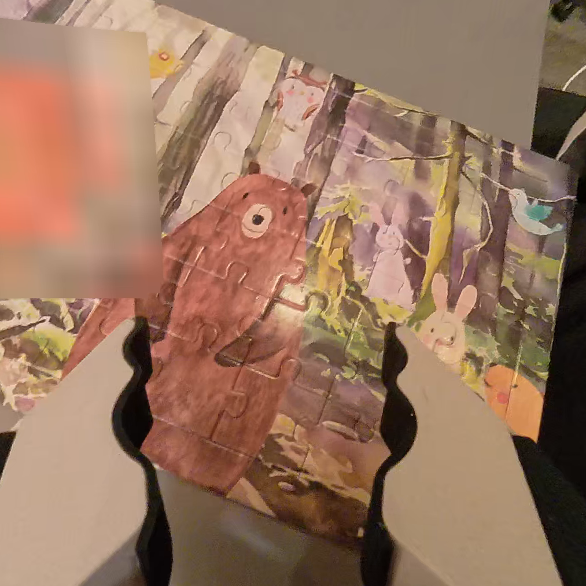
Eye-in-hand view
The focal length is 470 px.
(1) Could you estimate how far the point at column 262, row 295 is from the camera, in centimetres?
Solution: About 19.2 centimetres
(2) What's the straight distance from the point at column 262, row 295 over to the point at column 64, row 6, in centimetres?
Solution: About 18.6 centimetres
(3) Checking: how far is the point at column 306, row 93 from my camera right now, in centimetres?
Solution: About 25.7 centimetres
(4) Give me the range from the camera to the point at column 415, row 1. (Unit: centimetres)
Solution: About 31.3 centimetres
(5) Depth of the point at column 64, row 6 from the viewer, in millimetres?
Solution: About 257 millimetres
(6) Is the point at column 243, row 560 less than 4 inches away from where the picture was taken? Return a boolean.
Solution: False
